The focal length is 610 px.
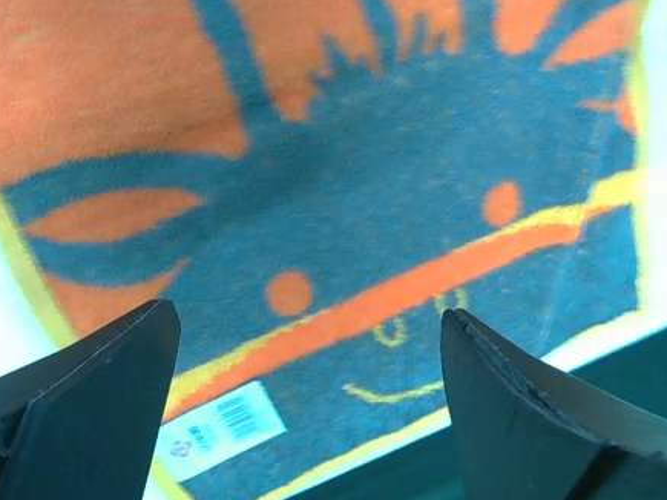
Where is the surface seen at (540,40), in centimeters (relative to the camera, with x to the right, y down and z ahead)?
(7.7, -7.8, 22.4)

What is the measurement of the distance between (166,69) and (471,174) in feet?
0.398

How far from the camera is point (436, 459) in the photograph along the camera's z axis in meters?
0.302

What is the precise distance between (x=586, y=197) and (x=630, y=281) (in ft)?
0.205

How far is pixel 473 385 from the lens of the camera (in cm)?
11.6

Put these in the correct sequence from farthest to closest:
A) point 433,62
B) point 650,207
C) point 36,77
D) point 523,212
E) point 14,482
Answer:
1. point 650,207
2. point 523,212
3. point 433,62
4. point 36,77
5. point 14,482

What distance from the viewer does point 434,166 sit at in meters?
0.231

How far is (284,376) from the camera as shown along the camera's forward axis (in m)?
0.248

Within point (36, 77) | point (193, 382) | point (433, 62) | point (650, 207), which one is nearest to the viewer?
point (36, 77)

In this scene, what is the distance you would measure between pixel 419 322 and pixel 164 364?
5.59 inches

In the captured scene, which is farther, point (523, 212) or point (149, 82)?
point (523, 212)

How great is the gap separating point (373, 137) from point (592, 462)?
0.545 ft

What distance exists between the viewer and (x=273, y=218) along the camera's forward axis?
0.216 m

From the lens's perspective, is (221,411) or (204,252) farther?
(221,411)

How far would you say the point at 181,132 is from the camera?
0.193 meters

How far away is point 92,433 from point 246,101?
12.5 cm

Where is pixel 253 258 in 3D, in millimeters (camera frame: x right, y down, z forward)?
(-29, 3, 221)

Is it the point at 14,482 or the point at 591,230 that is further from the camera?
the point at 591,230

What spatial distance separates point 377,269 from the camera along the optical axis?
0.241m

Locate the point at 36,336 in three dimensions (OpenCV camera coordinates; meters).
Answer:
(-0.102, 0.030, 0.204)

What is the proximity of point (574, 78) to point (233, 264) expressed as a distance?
15.0 cm

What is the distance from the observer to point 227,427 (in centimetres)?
24.8

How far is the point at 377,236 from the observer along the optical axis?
0.235 m
